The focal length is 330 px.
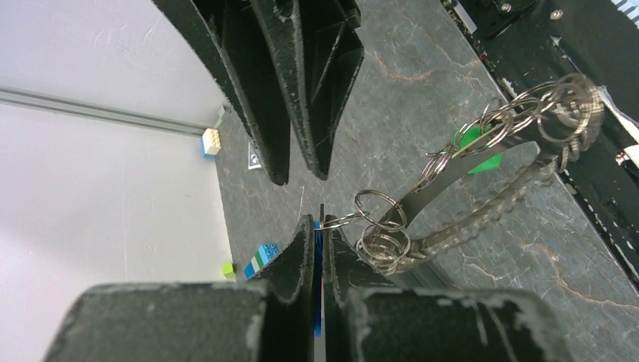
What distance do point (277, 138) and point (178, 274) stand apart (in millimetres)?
707

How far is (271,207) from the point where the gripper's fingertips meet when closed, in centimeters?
58.1

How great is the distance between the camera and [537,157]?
1.102ft

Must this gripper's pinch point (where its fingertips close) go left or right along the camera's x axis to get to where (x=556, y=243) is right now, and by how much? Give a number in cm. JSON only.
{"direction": "right", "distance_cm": 23.9}

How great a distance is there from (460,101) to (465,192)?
11.8 cm

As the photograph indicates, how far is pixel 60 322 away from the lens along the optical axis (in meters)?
0.592

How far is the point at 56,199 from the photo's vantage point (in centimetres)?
68.0

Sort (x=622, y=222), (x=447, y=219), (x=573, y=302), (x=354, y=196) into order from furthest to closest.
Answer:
(x=354, y=196) > (x=447, y=219) > (x=573, y=302) > (x=622, y=222)

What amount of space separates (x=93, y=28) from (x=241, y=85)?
0.699 meters

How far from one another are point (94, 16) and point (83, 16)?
0.019 meters

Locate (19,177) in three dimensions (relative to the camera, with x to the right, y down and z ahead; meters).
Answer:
(-0.623, -0.009, 0.660)

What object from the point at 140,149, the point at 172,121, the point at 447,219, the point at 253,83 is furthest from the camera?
the point at 172,121

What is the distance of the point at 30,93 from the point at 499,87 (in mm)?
946

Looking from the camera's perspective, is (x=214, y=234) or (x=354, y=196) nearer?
(x=354, y=196)

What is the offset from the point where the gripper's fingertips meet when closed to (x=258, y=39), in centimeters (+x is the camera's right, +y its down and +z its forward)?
(-3.3, -9.4, 2.2)

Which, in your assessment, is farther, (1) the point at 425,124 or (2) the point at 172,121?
(2) the point at 172,121

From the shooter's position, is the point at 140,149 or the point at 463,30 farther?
the point at 140,149

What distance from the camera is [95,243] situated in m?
0.686

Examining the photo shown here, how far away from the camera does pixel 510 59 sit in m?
0.376

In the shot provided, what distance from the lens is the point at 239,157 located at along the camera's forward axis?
844 millimetres

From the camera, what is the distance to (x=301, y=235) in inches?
4.65

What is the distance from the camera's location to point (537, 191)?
1.136ft

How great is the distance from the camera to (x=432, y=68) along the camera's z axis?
0.450 m

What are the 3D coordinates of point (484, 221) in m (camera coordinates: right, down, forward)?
(0.185, 0.045, 0.374)

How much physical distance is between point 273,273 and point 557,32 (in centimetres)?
40.8

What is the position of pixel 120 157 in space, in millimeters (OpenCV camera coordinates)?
(-512, -62, 811)

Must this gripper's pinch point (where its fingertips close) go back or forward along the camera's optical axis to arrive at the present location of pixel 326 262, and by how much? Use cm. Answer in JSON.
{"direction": "back", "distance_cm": 5.6}
